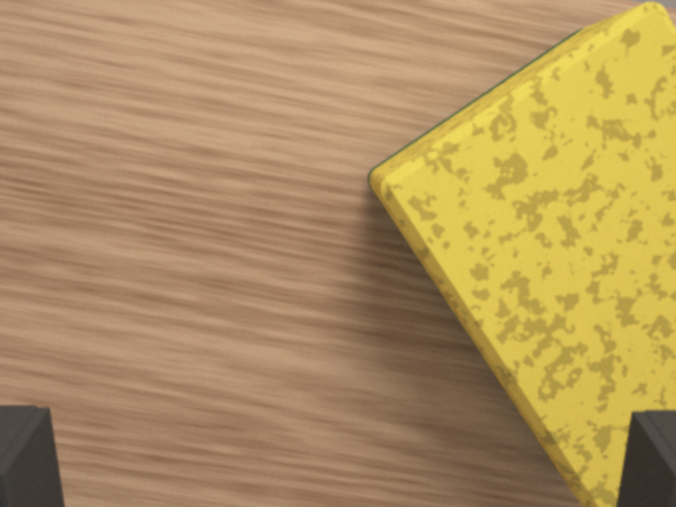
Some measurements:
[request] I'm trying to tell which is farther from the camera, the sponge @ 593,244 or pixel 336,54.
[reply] pixel 336,54
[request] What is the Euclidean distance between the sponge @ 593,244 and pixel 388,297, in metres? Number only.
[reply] 0.056
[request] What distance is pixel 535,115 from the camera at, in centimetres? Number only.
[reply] 14.0
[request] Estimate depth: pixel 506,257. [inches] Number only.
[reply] 5.7
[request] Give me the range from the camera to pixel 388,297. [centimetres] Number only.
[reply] 18.5
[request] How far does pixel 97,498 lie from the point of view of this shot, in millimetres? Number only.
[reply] 190
